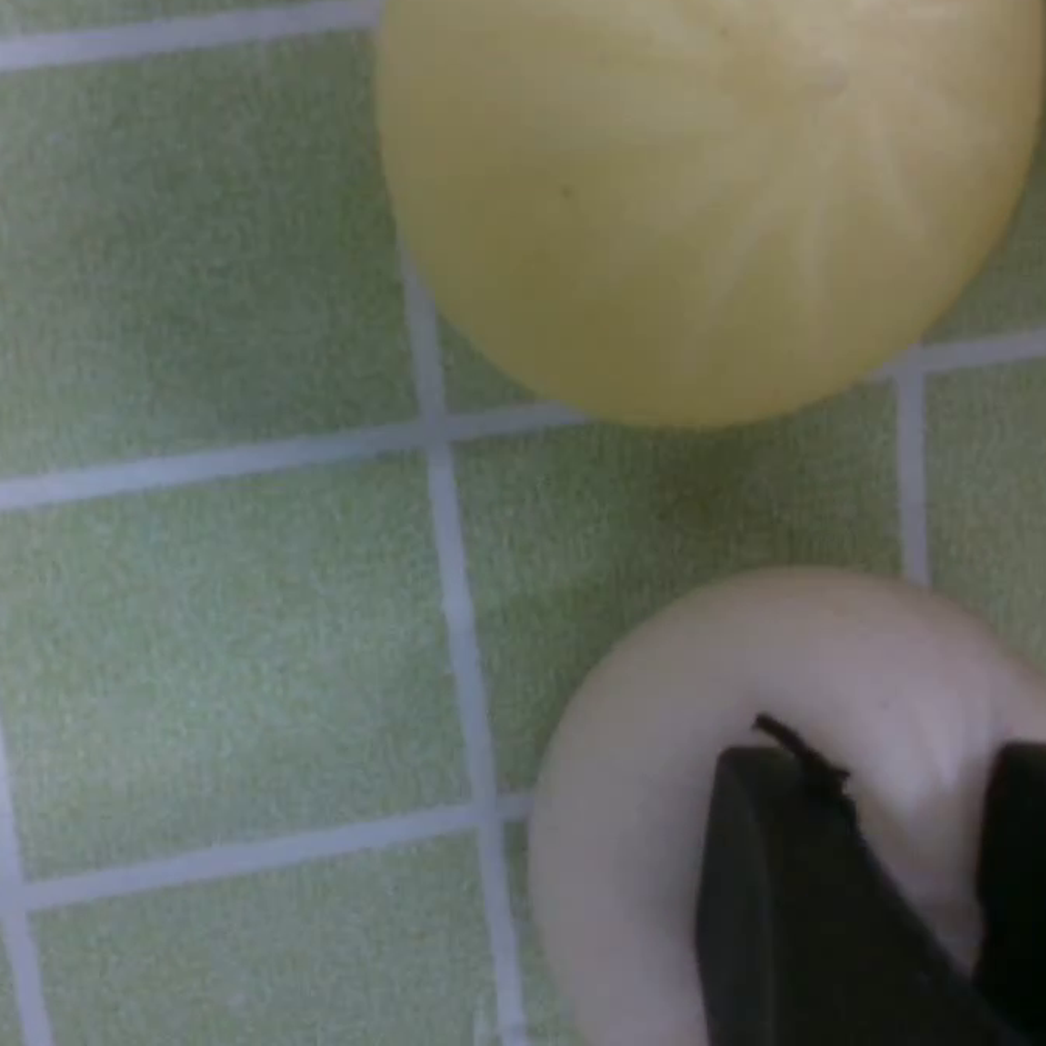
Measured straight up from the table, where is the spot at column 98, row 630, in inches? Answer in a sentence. Its height is 0.0 in.
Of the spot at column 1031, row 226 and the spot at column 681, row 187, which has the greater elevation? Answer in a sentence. The spot at column 681, row 187 is higher.
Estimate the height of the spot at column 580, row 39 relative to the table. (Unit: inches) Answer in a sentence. Its height is 1.3 in.
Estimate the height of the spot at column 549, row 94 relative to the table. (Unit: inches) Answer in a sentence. It's 1.2 in up.
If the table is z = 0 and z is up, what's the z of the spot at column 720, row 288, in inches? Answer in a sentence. Its height is 1.3 in.
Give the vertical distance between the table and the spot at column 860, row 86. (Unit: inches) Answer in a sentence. It's 1.5 in up.
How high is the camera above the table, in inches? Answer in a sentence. It's 5.4 in up.
